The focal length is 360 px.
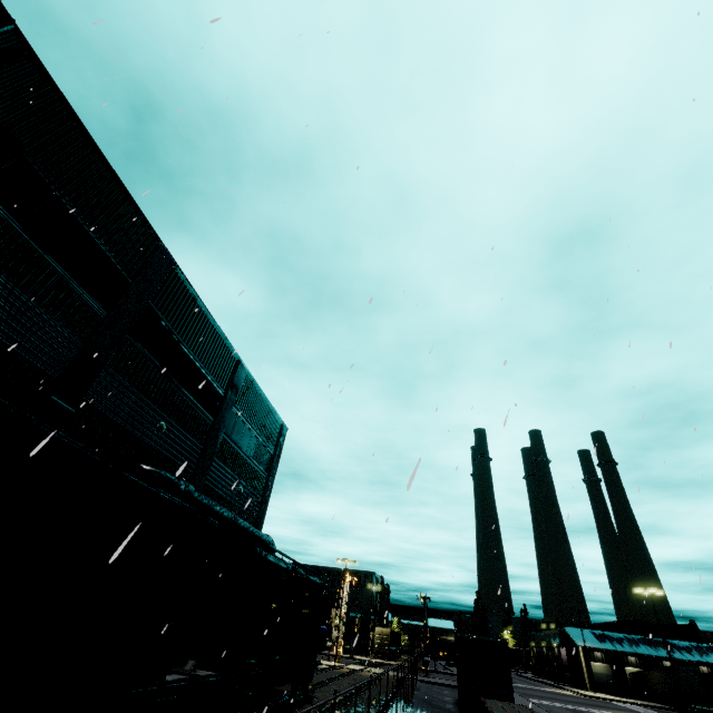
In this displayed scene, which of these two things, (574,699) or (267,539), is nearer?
(267,539)

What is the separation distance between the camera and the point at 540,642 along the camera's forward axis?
76.4 m

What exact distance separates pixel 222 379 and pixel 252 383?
3.45 metres

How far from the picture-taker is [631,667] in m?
58.0

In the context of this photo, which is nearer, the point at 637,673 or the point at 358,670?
the point at 358,670

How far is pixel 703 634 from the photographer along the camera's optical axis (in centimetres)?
6531

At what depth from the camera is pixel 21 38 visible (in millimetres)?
10016

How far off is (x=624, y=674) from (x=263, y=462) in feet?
242

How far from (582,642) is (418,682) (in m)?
39.8

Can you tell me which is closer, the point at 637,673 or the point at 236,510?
the point at 236,510

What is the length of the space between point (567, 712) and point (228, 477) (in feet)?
114

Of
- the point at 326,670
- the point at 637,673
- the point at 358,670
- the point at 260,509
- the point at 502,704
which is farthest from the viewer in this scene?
the point at 637,673

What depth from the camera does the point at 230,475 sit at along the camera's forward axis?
67.0 feet

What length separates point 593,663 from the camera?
2323 inches

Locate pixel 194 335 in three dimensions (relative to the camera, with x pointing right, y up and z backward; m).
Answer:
(-7.96, 1.01, -17.50)

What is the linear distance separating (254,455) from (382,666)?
4363 centimetres

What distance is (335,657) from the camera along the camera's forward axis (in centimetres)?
3831

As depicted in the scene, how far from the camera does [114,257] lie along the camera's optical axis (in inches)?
515

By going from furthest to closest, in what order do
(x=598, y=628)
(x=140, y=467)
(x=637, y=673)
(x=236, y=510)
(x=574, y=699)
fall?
(x=598, y=628), (x=637, y=673), (x=574, y=699), (x=236, y=510), (x=140, y=467)

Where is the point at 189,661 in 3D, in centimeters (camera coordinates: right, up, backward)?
(-477, -873, -1021)

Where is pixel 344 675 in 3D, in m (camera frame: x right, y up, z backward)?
(-0.95, -25.85, -28.88)

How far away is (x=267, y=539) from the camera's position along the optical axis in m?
21.5

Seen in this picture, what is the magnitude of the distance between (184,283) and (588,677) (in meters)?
83.0
